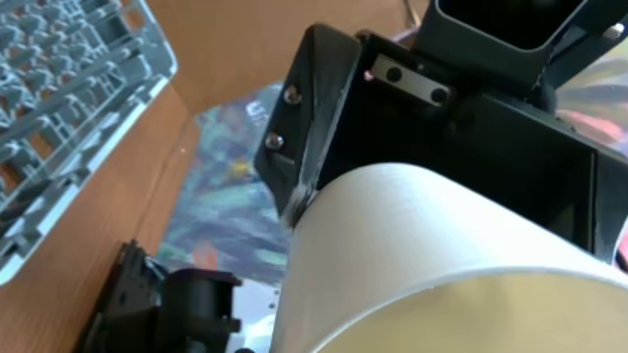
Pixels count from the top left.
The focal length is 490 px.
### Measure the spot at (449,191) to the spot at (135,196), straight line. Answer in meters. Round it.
0.62m

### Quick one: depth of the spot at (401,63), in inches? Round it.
8in

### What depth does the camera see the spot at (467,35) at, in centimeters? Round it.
19cm

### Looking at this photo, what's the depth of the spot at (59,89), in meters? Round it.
0.54m

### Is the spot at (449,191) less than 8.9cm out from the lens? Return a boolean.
false

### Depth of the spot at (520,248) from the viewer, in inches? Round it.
3in

